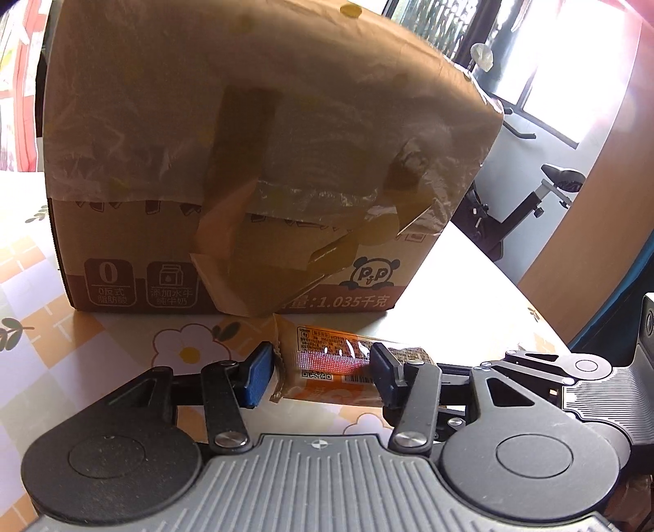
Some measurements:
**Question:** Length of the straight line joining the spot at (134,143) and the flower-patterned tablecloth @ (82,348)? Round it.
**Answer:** Close to 6 inches.

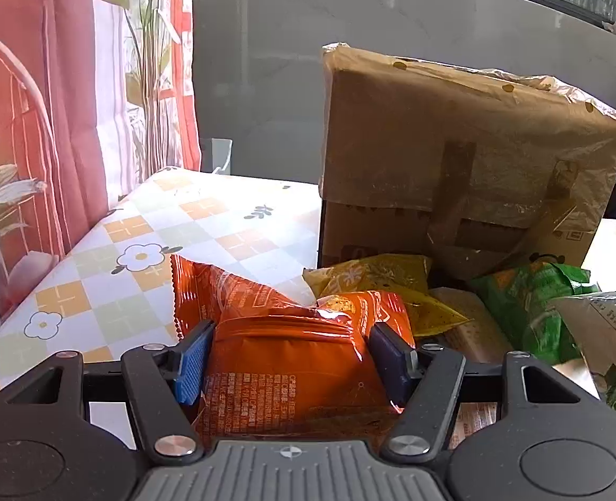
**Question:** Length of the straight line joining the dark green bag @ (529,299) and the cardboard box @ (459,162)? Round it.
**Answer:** Close to 5 inches.

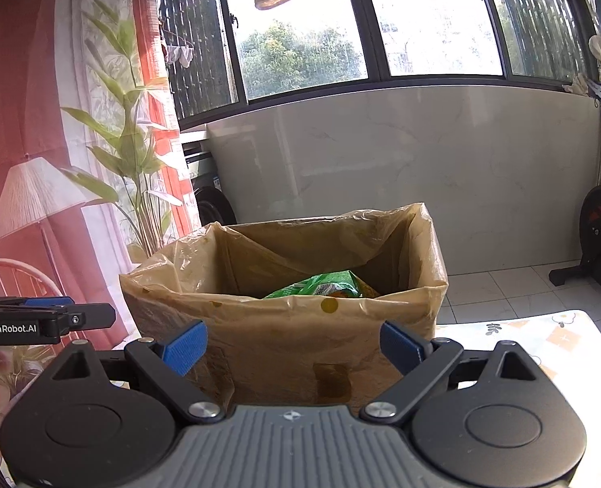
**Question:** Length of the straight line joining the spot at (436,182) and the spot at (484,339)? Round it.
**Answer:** Close to 44 inches.

